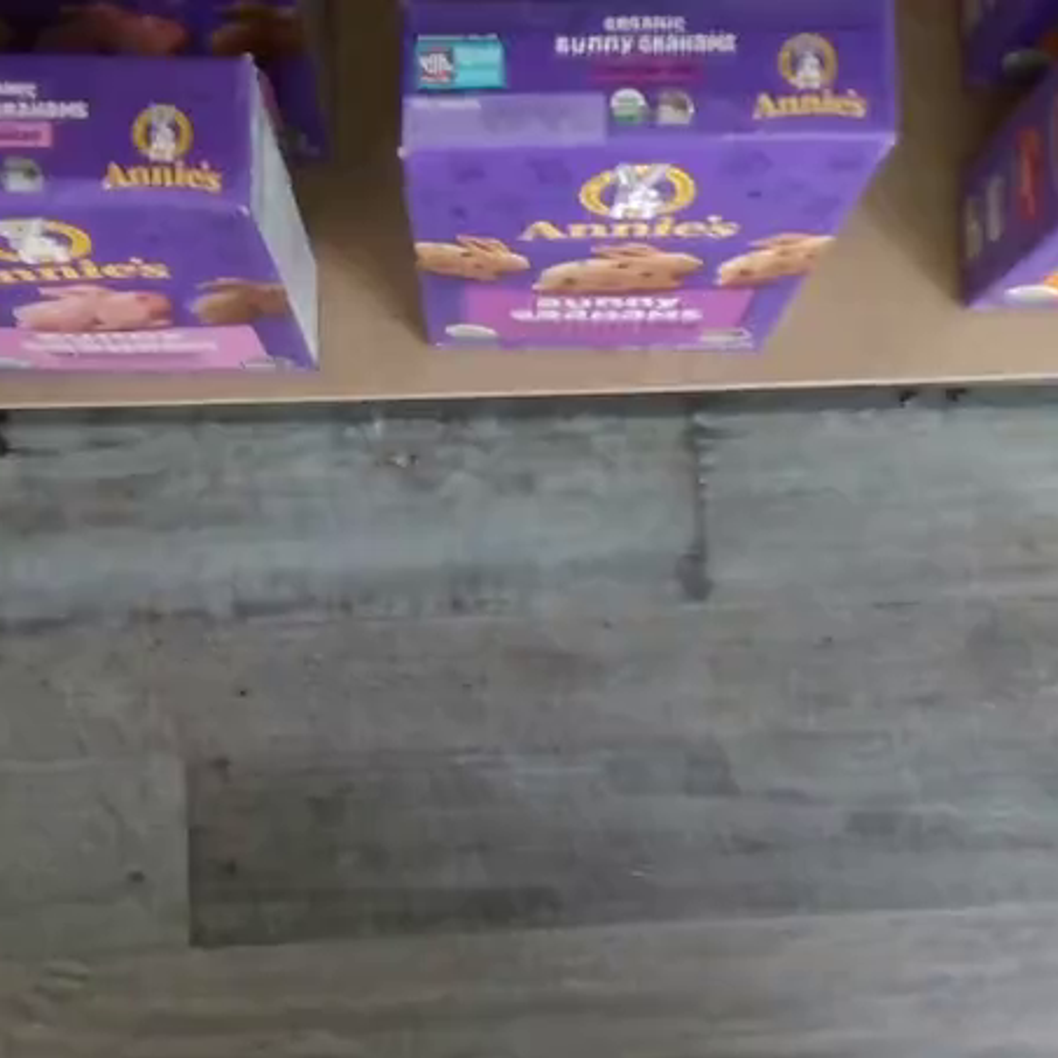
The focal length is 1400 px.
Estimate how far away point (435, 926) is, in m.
0.626
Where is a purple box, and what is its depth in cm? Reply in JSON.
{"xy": [634, 176], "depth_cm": 41.1}
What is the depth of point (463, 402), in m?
0.658
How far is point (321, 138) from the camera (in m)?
0.574
